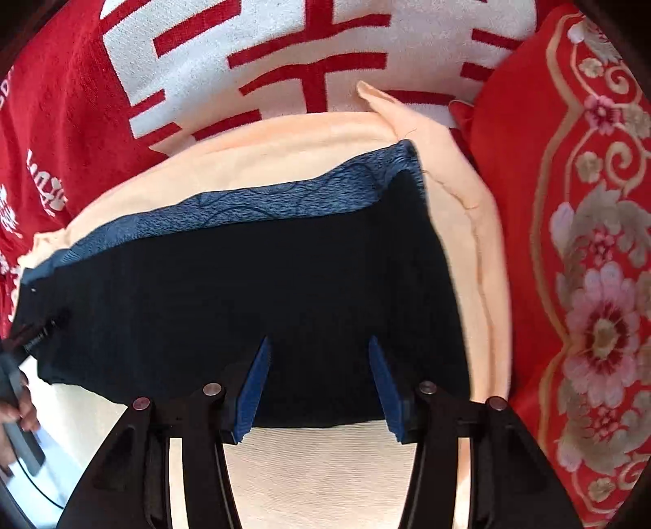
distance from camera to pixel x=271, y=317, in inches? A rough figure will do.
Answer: 5
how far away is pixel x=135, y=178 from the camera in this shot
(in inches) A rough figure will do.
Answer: 8
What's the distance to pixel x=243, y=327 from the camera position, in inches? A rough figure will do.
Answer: 5
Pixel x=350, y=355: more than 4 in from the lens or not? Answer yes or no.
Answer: Yes
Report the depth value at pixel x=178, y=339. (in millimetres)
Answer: 145
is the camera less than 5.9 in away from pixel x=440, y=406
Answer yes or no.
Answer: Yes
